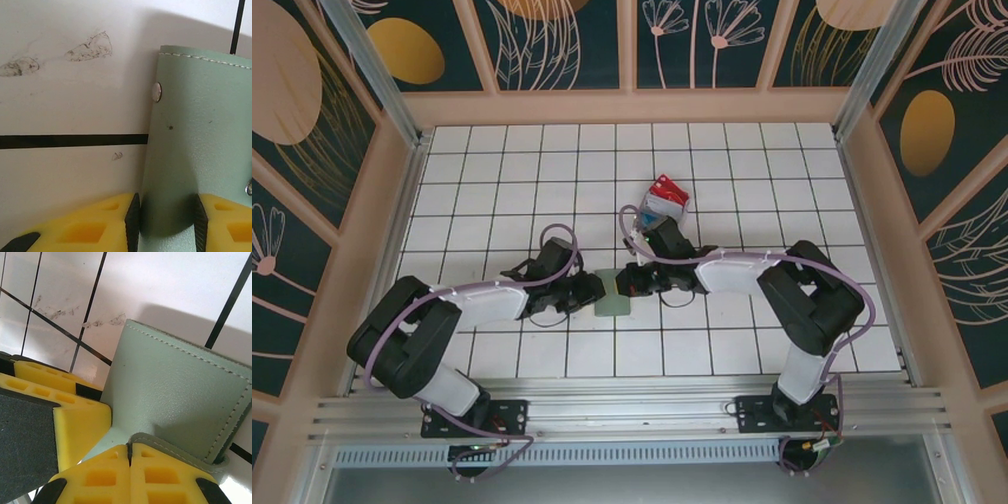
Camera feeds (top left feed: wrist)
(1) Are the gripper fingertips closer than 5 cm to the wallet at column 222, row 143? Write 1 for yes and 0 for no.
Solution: 1
